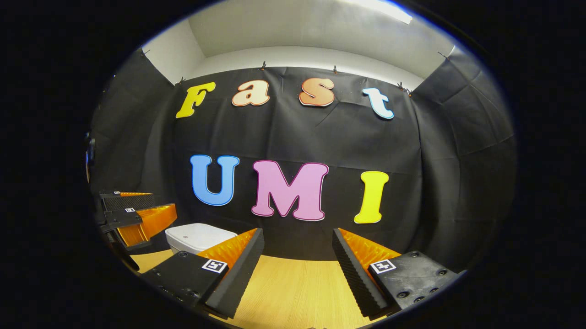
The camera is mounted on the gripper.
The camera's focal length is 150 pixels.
Let me know the depth of the black cloth wall near (412, 151). Use a full sentence.
The camera sees the black cloth wall near (412, 151) at a depth of 67.5 cm.
From pixel (322, 189), how far is the black cloth wall near (412, 151)? Use a full sentence.
A string stretched from pixel (322, 189) to the black cloth wall near (412, 151) would measure 64.1 cm.
Checking: how far is pixel (385, 86) from my camera right now? Use a full sentence.
From where the picture was taken, pixel (385, 86) is about 71.6 cm away.
How far off is pixel (304, 209) from pixel (385, 86)? Tell me briefly.
The estimated distance from pixel (304, 209) to pixel (385, 86) is 107.7 cm.
Pixel (304, 209) is how far from the camera? Tell me briefly.
By my estimate, pixel (304, 209) is 67.9 cm from the camera.
What's the range from the camera to pixel (234, 126)? Tell me briefly.
The camera is separated from pixel (234, 126) by 71.4 cm.
Quick check: how far is pixel (234, 126) from pixel (263, 140)? Tell me briefly.
The 3D distance between pixel (234, 126) and pixel (263, 140) comes to 20.4 cm.
